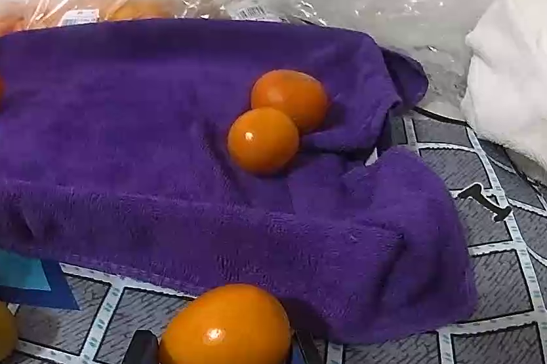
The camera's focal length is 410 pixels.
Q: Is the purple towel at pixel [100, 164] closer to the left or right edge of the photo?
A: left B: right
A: A: left
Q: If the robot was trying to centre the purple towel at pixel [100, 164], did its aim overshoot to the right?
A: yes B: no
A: A: yes
